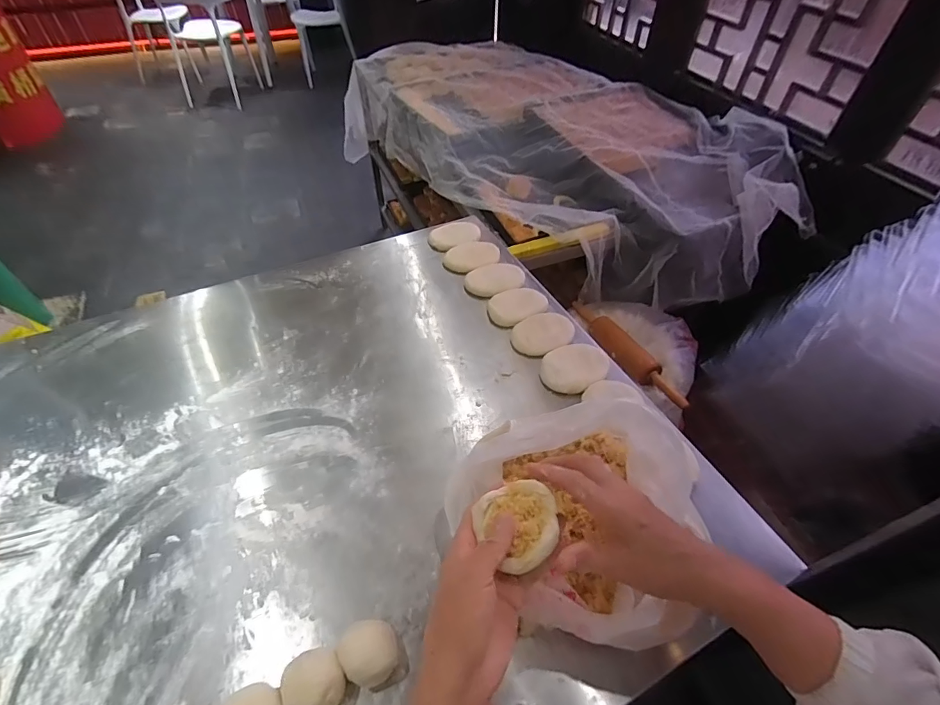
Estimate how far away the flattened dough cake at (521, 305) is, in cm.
74.7
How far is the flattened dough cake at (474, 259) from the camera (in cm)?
82.5
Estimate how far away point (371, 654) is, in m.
0.396
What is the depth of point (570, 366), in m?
0.660
